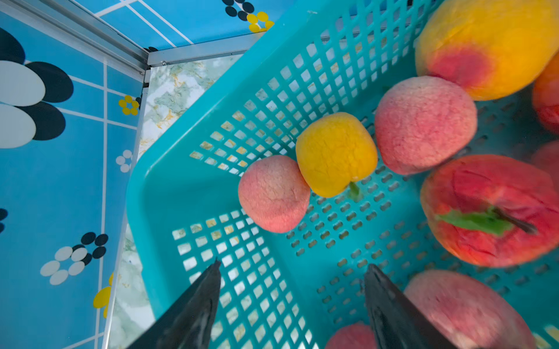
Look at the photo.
(1) Turn the photo upside down with a half-turn. Is the red peach at x=490, y=211 then to the right or left of the small pink peach at x=273, y=193?
Solution: left
(2) If a tracker's offset is estimated x minus true x (rightward positive), and it put the estimate on the red peach at x=490, y=211 when the truth was the small pink peach at x=273, y=193, is the offset negative or positive?
Solution: positive
